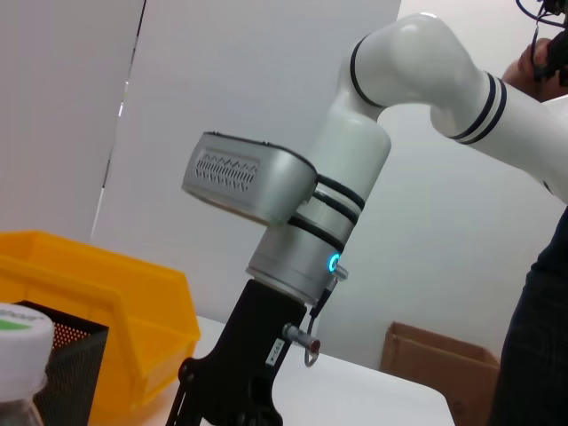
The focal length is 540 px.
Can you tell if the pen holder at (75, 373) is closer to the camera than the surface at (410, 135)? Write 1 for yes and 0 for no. 1
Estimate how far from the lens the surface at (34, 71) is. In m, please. 0.664 m.
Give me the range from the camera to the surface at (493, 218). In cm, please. 259.4 cm.
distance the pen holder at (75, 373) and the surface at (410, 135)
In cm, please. 239.8 cm.
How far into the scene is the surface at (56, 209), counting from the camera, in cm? 78.5 cm.
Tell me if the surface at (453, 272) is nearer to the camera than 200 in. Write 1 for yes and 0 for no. 1
